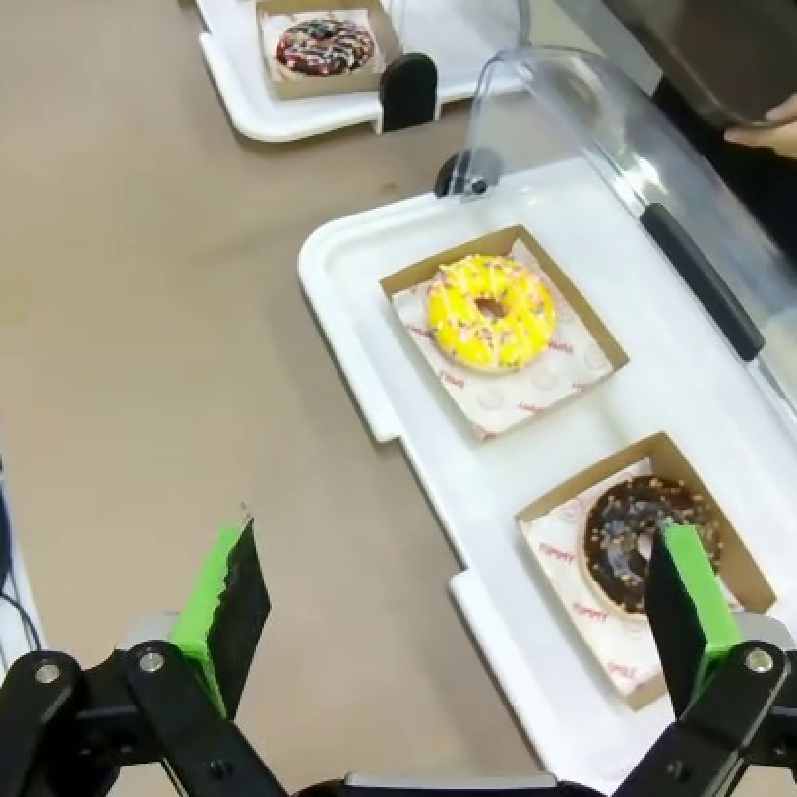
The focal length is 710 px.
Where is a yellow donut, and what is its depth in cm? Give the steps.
Location: (492, 319)
Opposite edges: (429, 314), (553, 314)
Size in pixels = 553 - 429 = 124 px
Real size ≈ 9.1 cm
Distance from the camera = focal length × real size / size in pixels = 710 × 9.1 / 124 = 52.1 cm
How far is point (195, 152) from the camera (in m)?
0.593
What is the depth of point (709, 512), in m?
0.444
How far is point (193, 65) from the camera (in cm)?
65.3
